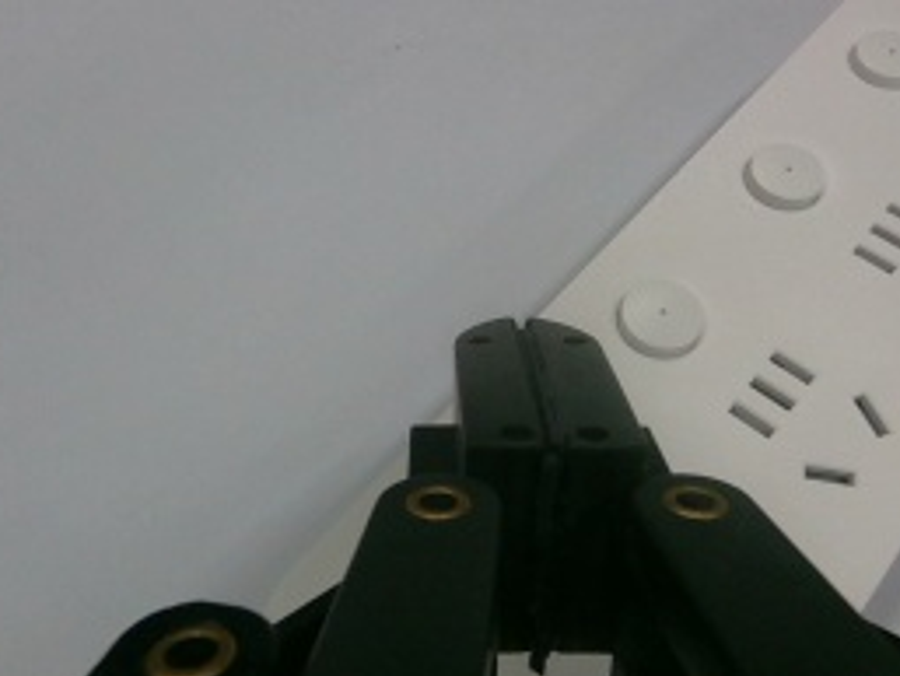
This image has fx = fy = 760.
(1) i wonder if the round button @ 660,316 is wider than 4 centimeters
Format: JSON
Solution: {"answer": false}
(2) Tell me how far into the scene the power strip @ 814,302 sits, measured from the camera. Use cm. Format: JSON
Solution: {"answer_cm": 13.3}
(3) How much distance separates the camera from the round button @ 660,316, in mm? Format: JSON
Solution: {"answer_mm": 131}
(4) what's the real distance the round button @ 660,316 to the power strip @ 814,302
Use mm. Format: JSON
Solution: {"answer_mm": 28}
